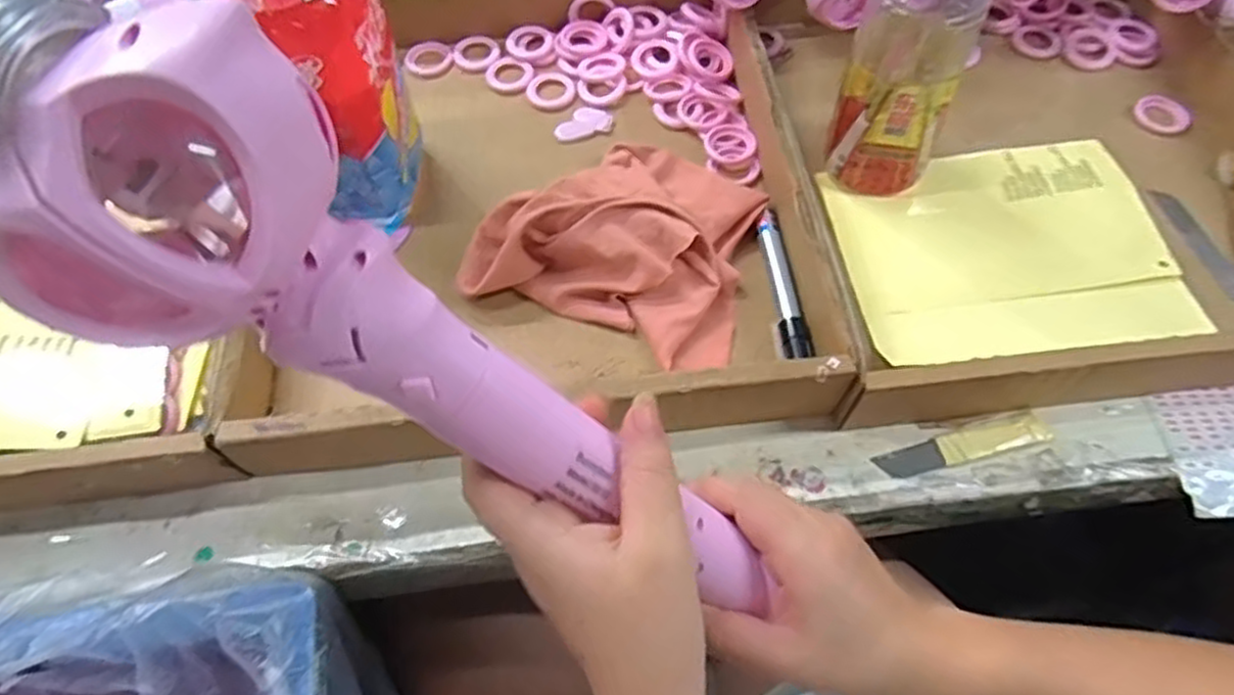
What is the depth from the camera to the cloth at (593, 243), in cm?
49.2
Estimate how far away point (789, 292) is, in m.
0.469
